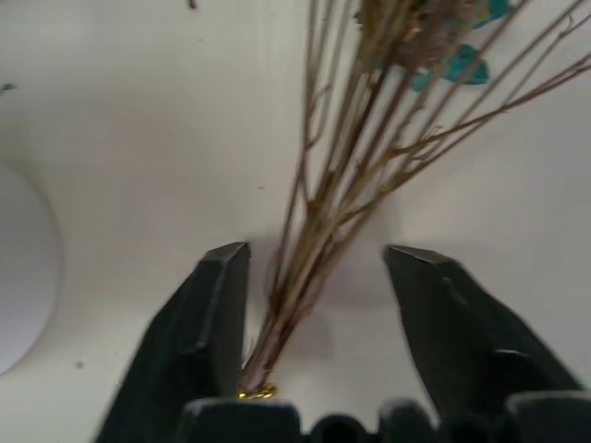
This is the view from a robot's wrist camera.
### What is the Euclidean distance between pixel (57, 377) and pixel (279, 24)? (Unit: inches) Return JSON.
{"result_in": 5.4}

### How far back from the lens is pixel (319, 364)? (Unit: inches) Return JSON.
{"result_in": 4.2}

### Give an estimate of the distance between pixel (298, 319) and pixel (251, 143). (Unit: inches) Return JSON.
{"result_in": 2.3}

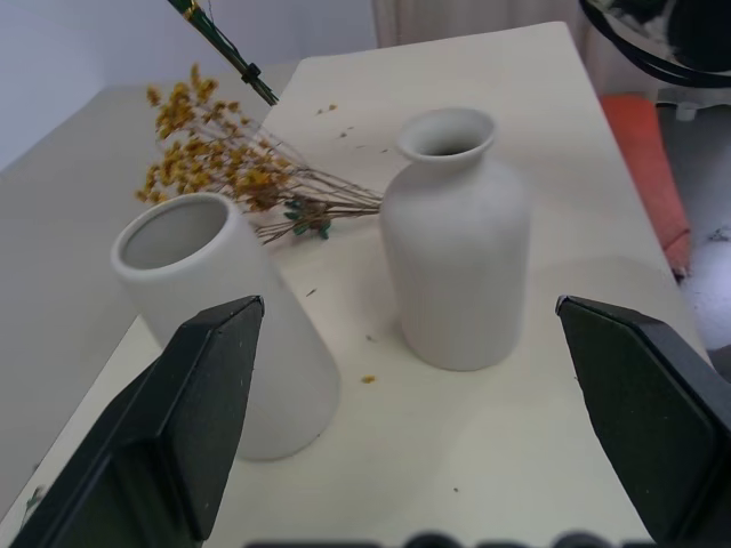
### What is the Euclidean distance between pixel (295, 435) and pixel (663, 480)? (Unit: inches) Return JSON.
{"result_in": 8.2}

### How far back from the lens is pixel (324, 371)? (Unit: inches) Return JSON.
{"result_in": 10.2}

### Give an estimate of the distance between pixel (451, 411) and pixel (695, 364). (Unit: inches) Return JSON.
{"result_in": 7.8}

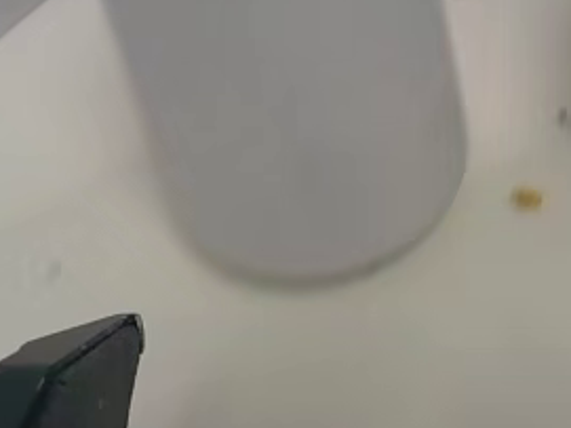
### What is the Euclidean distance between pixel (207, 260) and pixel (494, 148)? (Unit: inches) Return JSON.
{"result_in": 3.4}

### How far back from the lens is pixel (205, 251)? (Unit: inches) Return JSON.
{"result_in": 8.9}

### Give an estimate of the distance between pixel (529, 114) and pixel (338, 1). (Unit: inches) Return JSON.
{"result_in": 3.6}

